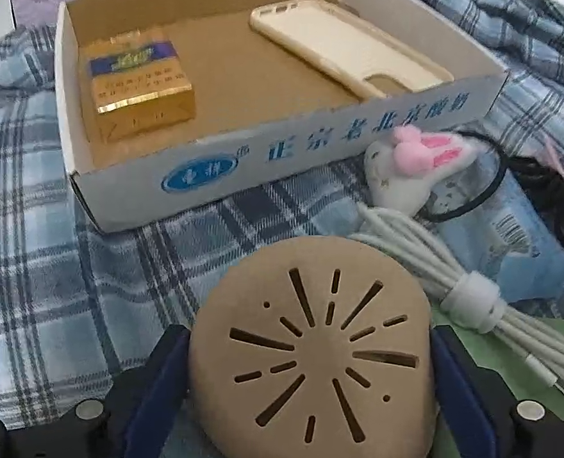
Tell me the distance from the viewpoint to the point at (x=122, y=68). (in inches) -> roughly 7.6 in
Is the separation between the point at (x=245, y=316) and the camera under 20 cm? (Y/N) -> Y
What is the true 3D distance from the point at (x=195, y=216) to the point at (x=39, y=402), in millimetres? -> roughly 101 mm
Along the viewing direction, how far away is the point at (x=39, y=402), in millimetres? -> roughly 115 mm
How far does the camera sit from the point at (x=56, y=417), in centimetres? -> roughly 11.3 cm
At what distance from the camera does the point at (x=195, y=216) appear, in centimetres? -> roughly 16.6 cm
